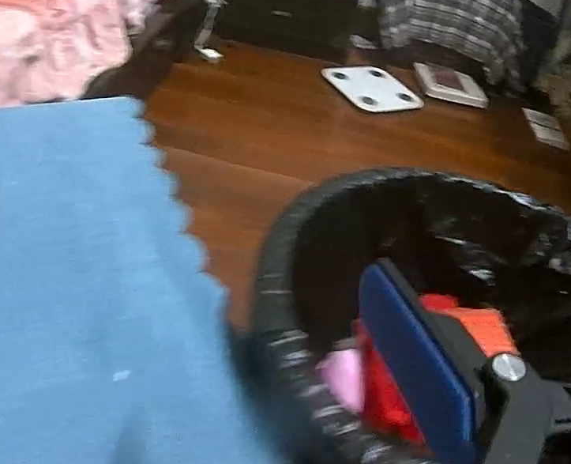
Prompt: What depth does the camera see pixel (x=557, y=79) at (centimetres)? Round it.
Response: 177

Prompt: What is the direct line distance between pixel (x=5, y=371) and pixel (x=110, y=12) (centimetres)? Round it.
Response: 96

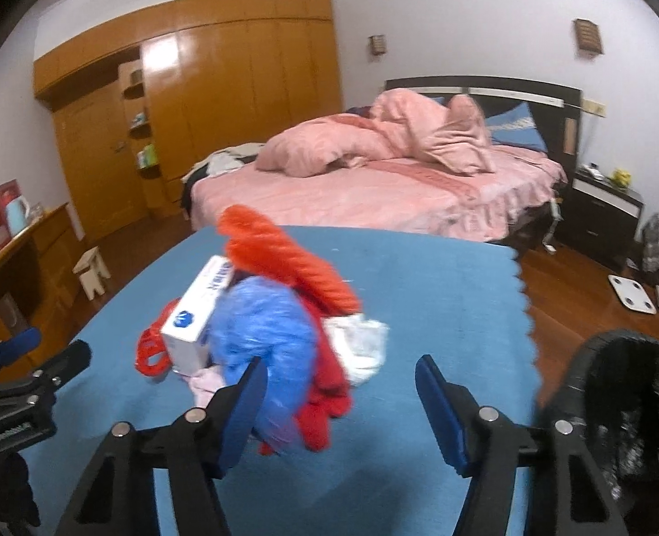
Prompt: What depth does the camera see pixel (x=275, y=86) at (centimetres)? Round it.
Response: 273

Prompt: What is the direct line distance between pixel (x=281, y=173) and pixel (x=451, y=318) (centimetres)? Round it.
Response: 105

